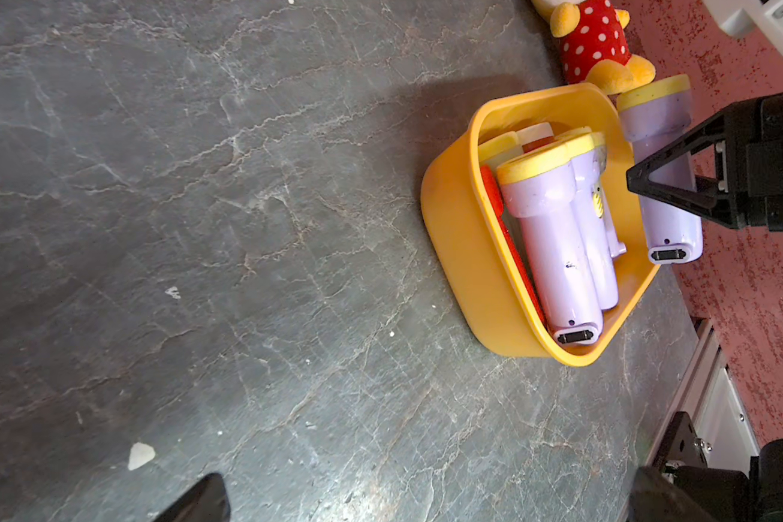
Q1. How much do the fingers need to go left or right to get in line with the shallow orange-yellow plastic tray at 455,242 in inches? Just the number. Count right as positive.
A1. +0.6

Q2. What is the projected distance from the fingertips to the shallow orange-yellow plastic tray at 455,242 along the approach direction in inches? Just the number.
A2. 6.5

